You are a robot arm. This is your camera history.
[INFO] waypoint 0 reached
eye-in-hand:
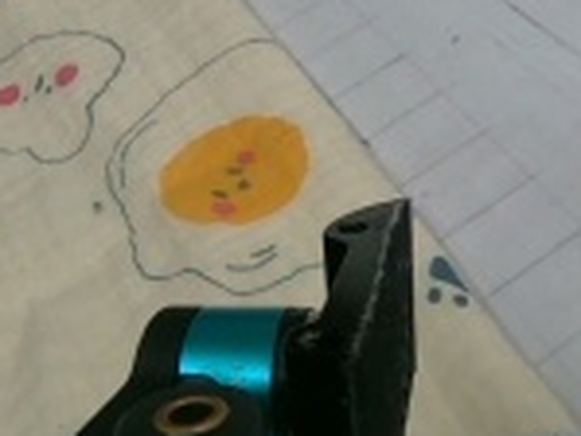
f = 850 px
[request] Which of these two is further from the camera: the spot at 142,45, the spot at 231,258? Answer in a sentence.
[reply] The spot at 142,45, it's more distant.
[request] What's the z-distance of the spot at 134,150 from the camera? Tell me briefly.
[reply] Depth: 0.24 meters.
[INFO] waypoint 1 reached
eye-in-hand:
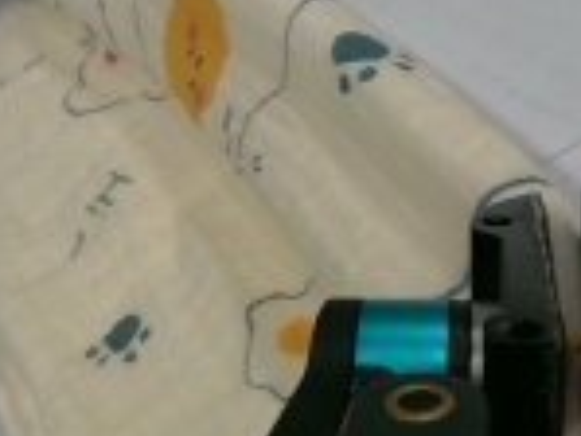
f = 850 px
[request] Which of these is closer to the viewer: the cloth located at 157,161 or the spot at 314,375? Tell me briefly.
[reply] The spot at 314,375, by the look of it.
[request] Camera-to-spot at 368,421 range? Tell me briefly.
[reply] Around 0.07 meters.
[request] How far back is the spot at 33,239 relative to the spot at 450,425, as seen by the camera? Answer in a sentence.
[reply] It's 0.19 meters farther away.
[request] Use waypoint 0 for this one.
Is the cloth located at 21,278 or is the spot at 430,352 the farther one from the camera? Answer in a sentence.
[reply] The cloth located at 21,278 is further.
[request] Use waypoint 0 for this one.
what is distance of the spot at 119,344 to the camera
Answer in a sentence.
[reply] It's about 0.20 meters away.
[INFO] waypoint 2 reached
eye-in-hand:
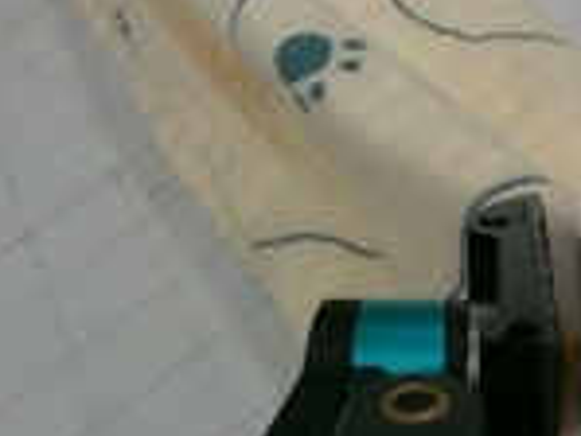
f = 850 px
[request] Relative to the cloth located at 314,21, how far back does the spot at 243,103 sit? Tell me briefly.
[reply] Around 0.03 meters, I think.
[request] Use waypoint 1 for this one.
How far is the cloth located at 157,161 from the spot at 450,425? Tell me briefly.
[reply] Around 0.19 meters.
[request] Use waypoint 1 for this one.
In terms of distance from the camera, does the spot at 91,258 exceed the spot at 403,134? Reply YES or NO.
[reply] YES
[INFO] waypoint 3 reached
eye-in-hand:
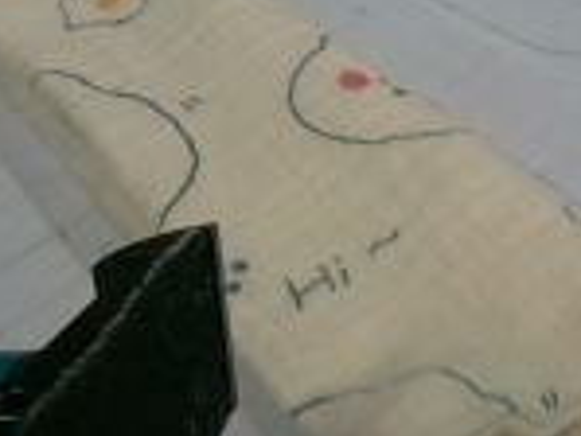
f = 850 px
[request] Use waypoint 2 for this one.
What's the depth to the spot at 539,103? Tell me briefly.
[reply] Around 0.14 meters.
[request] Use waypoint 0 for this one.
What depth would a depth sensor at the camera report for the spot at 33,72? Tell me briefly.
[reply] Close to 0.28 meters.
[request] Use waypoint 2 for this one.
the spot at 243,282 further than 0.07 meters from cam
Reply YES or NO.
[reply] YES
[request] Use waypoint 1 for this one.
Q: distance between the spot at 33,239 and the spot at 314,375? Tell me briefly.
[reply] Just about 0.19 meters.
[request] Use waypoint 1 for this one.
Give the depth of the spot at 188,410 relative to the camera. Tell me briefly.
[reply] Close to 0.19 meters.
